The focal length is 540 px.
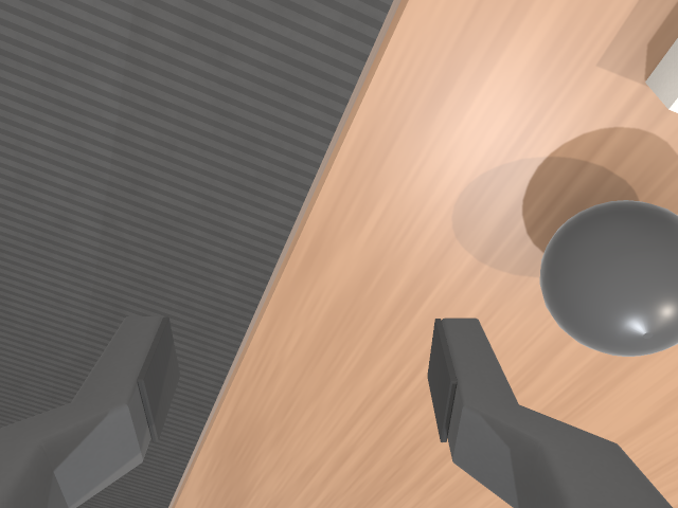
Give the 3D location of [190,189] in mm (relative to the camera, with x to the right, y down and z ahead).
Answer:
(-324, -139, 1182)

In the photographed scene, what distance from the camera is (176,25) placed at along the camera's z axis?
96.1 centimetres

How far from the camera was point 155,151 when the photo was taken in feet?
3.708

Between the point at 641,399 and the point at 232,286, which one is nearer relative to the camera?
the point at 641,399

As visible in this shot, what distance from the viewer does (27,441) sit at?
0.290 ft

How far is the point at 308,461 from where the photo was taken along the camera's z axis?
0.358 m

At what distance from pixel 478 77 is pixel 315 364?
0.172 m

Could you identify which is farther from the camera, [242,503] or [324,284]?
[242,503]

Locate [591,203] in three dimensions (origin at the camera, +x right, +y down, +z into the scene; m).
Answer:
(0.099, -0.020, 0.214)

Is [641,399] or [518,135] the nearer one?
[518,135]

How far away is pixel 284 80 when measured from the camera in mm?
1005

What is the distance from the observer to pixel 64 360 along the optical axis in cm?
162.2

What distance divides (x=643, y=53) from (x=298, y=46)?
85.8cm

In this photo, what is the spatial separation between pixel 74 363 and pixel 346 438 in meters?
1.531

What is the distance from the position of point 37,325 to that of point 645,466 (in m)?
1.590

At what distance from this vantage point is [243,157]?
3.663 feet

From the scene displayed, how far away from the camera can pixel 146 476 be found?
202.9cm
